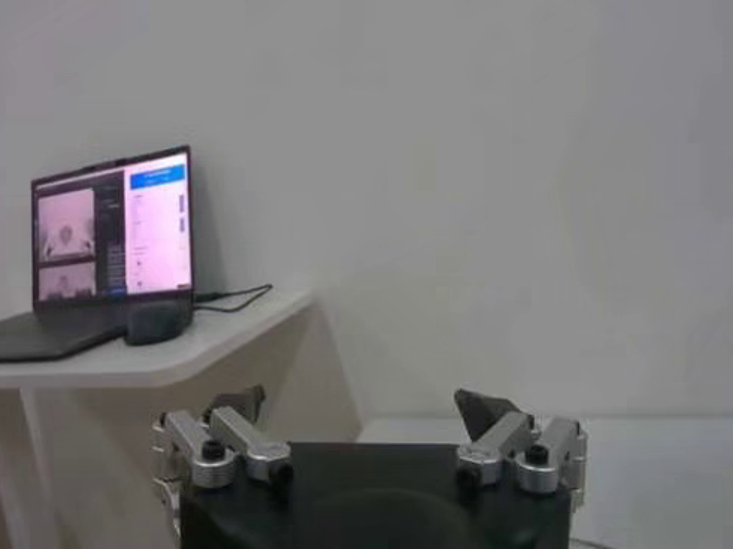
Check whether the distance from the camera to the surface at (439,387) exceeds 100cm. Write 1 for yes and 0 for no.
0

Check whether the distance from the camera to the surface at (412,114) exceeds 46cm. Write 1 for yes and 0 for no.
1

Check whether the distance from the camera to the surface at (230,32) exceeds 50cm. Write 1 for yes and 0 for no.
1

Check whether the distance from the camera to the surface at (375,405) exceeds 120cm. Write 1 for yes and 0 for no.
0

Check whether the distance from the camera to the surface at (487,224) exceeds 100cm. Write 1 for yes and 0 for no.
0

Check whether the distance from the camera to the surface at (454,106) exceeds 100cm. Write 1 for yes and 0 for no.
0

